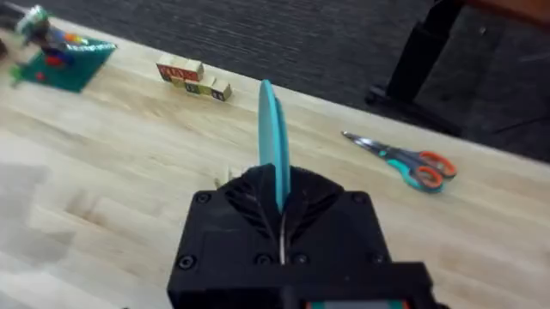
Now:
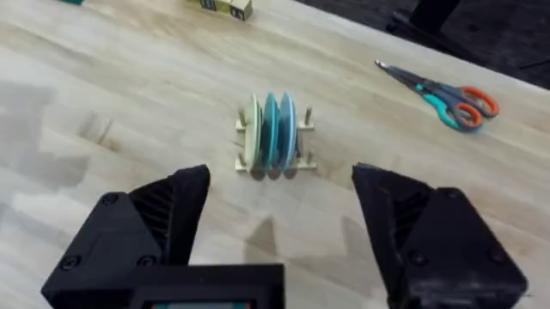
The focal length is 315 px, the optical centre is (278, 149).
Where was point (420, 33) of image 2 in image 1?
[396, 104]
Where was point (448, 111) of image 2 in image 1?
[411, 174]
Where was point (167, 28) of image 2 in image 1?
[155, 111]
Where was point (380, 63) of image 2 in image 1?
[346, 134]
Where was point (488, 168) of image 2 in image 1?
[455, 226]
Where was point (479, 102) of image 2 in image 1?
[438, 165]
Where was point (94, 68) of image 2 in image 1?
[87, 148]
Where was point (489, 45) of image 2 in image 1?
[462, 111]
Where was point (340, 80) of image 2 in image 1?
[311, 150]
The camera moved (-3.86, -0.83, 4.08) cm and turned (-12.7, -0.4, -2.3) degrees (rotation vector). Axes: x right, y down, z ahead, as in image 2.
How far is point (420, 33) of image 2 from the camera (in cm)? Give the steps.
Same point in image 1: (396, 104)
Lens distortion: small
Corrected for the turn = (396, 104) rotated by (12.7, 0.4, 2.3) degrees = (409, 34)
Parallax in x = 409 − 420 = -11 px
Pixels from centre = 409 − 278 = 131 px
Depth = (focal length × move right − pixels from centre × move ahead) ÷ parallax = (315 × (-3.86) − 131 × 4.08) ÷ (-11) = (-1215.9 − 534.48) ÷ (-11) = -1750.38 ÷ (-11) = 159.1 cm
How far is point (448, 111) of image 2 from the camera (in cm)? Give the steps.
Same point in image 1: (411, 174)
Lens distortion: small
Corrected for the turn = (411, 174) rotated by (12.7, 0.4, 2.3) degrees = (415, 109)
Parallax in x = 415 − 448 = -33 px
Pixels from centre = 415 − 278 = 137 px
Depth = (focal length × move right − pixels from centre × move ahead) ÷ parallax = (315 × (-3.86) − 137 × 4.08) ÷ (-33) = (-1215.9 − 558.96) ÷ (-33) = -1774.86 ÷ (-33) = 53.8 cm
